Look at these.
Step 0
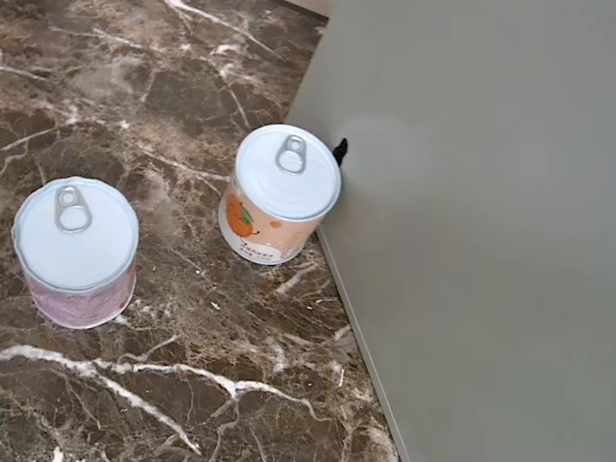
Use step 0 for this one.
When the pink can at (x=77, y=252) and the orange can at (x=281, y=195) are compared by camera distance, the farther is the orange can.
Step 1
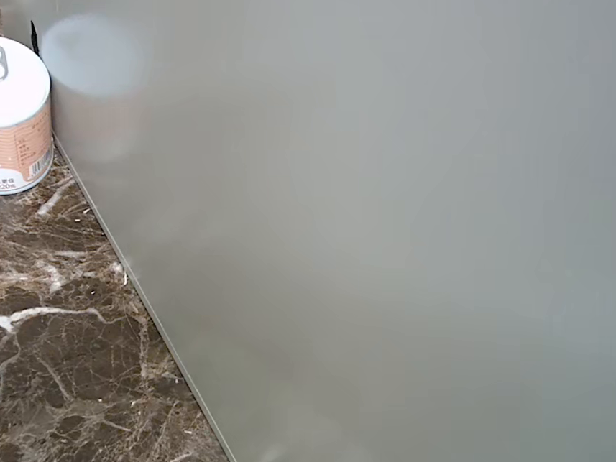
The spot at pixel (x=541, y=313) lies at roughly 4.8 in from the camera.
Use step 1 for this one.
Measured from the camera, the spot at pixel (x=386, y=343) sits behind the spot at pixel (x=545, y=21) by 2.2 in.
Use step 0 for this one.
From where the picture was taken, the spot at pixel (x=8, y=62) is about 15.0 in away.
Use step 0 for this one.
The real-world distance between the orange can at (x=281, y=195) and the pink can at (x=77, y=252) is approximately 5.5 in.
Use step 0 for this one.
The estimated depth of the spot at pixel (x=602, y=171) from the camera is 8.2 in.
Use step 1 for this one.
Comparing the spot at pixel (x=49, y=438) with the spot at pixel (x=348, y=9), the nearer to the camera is the spot at pixel (x=348, y=9).
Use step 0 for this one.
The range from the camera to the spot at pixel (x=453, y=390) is 11.3 in.
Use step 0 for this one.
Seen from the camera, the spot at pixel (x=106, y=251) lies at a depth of 10.8 in.
